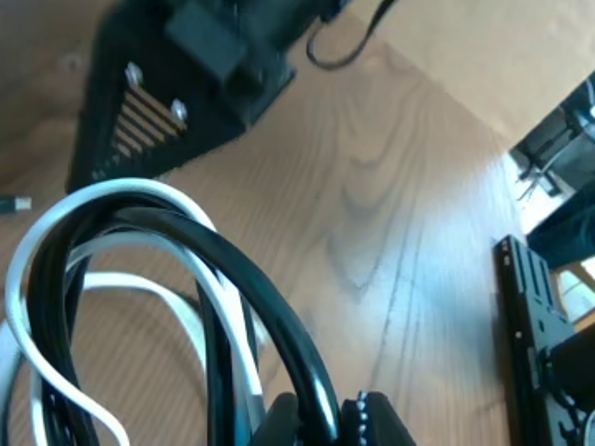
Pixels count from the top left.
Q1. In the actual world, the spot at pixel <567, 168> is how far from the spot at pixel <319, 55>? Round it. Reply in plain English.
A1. 315 cm

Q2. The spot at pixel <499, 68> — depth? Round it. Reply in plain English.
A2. 87 cm or so.

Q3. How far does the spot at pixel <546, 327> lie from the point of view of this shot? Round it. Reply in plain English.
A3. Somewhere near 49 cm.

